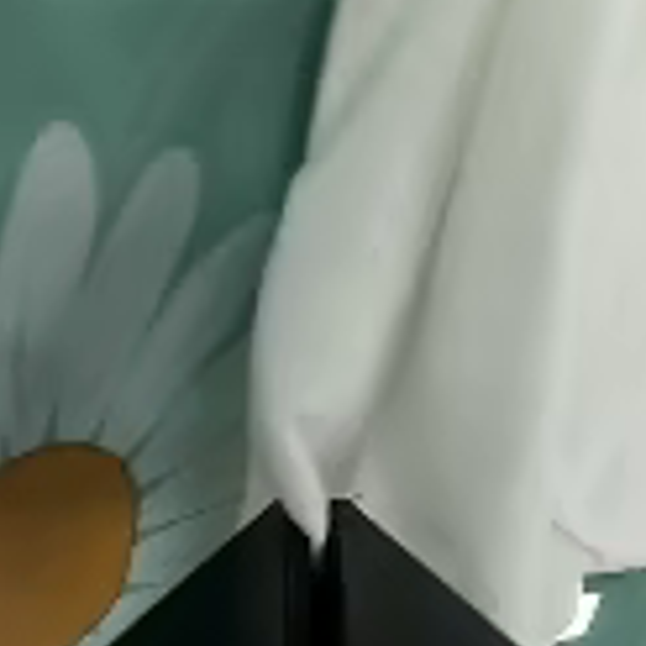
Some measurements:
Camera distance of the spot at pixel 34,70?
14.8 centimetres.
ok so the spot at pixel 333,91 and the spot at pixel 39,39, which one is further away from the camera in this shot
The spot at pixel 333,91.
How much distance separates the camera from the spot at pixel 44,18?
14.6 centimetres.
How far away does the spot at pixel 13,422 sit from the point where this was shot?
16.5 centimetres.
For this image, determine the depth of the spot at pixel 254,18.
17.0 centimetres.
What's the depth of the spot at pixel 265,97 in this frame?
17.8 centimetres.
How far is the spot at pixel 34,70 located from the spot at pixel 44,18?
0.6 centimetres.
